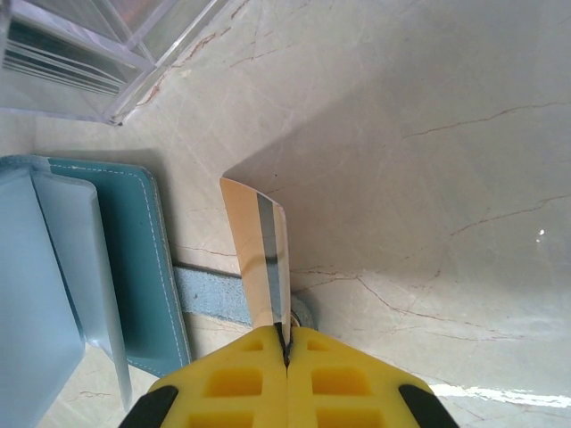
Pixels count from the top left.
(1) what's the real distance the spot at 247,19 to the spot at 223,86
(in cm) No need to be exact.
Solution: 2cm
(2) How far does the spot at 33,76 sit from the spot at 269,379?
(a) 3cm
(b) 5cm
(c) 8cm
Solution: c
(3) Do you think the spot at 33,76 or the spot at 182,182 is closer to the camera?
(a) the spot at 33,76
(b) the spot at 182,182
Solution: a
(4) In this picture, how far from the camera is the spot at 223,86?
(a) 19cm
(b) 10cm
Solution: b
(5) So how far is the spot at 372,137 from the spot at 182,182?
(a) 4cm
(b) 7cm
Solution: b
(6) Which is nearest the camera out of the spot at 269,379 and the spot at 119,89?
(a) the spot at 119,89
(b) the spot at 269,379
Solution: b
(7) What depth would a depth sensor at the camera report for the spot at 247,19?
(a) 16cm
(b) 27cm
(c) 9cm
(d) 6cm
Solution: c
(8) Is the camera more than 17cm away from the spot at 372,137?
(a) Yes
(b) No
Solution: b
